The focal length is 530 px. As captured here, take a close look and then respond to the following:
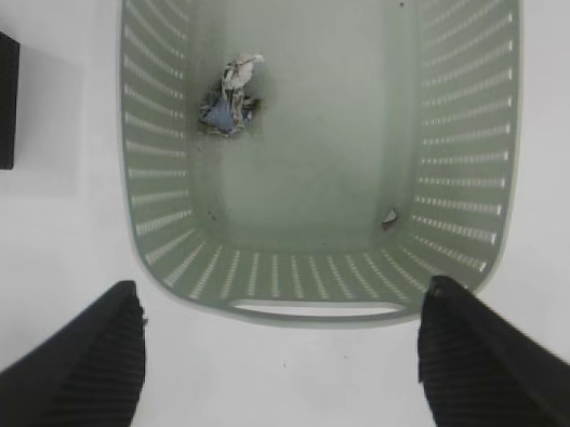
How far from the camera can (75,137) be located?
29.2 cm

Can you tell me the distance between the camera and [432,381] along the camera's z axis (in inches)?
4.49

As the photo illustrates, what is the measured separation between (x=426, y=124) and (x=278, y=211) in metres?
0.095

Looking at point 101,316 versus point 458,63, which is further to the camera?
point 458,63

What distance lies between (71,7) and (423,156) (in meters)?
0.211

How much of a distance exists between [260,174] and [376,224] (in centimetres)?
7.2

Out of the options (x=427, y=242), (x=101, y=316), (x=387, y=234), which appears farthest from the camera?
(x=387, y=234)

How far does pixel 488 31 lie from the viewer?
23.3 cm

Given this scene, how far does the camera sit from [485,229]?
0.745 ft

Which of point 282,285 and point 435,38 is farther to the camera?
point 435,38

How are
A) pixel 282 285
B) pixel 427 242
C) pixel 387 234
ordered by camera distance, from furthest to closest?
pixel 387 234, pixel 427 242, pixel 282 285

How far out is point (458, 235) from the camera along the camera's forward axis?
0.247m

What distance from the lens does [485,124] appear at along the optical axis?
0.777 ft

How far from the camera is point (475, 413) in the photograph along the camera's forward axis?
93 millimetres

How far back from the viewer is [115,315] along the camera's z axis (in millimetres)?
100

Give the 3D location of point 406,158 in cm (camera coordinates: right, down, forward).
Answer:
(6.8, -3.1, 29.8)

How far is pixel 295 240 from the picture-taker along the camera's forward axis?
29.7 cm

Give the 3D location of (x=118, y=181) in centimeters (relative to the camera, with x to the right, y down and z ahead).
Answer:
(-9.2, -1.8, 29.4)

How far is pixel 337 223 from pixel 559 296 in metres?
0.133

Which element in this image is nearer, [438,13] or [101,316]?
[101,316]

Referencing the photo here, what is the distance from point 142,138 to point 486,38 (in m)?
0.159

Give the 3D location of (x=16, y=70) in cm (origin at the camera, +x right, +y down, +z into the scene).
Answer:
(-14.6, -7.8, 28.7)

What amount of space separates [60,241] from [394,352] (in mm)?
195
